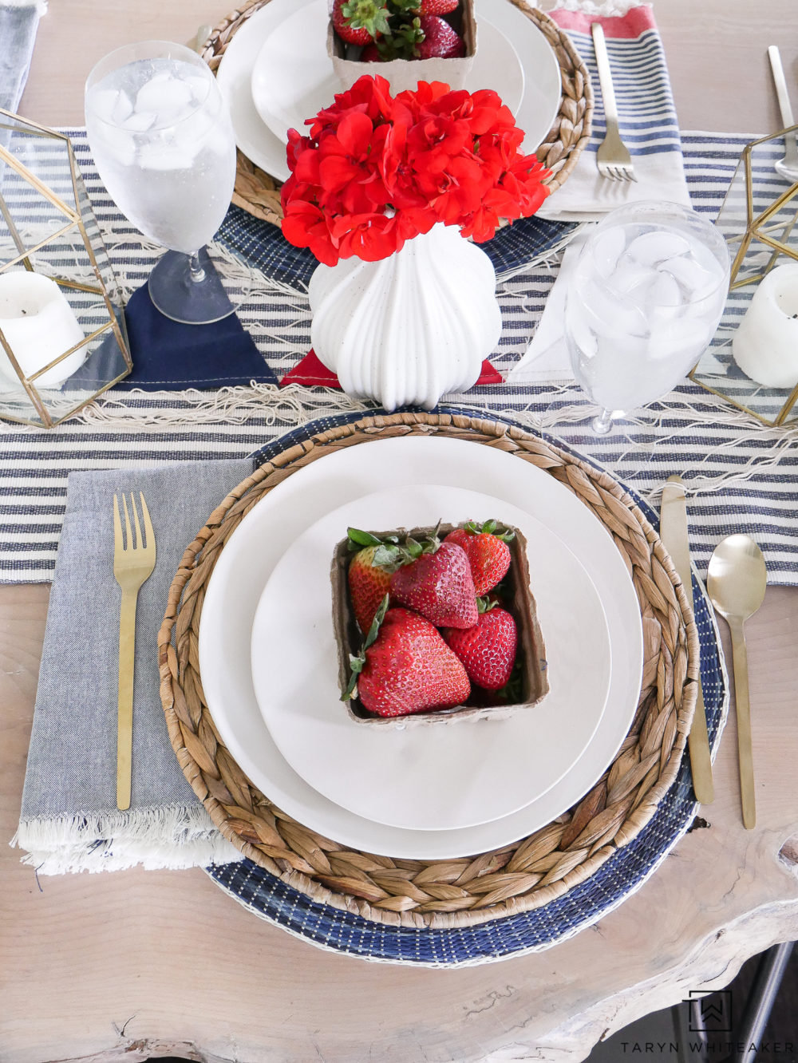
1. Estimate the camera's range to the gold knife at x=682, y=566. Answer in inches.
Depth: 28.0 inches.
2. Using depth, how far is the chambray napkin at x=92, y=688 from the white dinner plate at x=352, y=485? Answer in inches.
That's roughly 8.2 inches.
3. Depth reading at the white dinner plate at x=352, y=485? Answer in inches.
Looks like 27.6 inches.
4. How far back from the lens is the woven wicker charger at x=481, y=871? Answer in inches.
It's 24.3 inches away.
